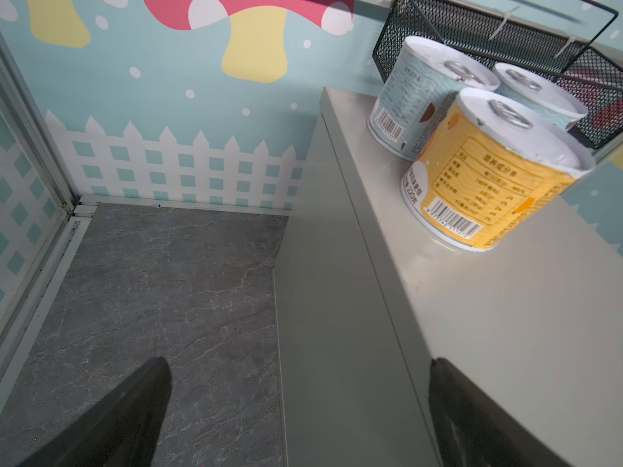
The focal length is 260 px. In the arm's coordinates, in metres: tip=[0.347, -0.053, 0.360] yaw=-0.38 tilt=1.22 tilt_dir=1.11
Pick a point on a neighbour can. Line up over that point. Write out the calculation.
Neighbour can: at (536, 98)
Where the gripper would land: (234, 455)
Offset right in the image: about 0.167 m
Offset up in the image: about 0.164 m
Image right, in the arm's axes = (cos(yaw), sin(yaw)) = (cos(-0.38), sin(-0.38)) = (0.929, -0.371)
Image up, in the arm's axes = (-sin(yaw), cos(yaw)) = (0.371, 0.929)
Move = offset right * image right + offset up * image up = 0.167 * (0.929, -0.371) + 0.164 * (0.371, 0.929) = (0.216, 0.090) m
Target = tip + move = (0.347, -0.053) + (0.216, 0.090) = (0.563, 0.037) m
Distance to move = sqrt(0.216^2 + 0.090^2) = 0.234 m
Lined up before the move (within 0.02 m)? 0.234 >= 0.02, so no
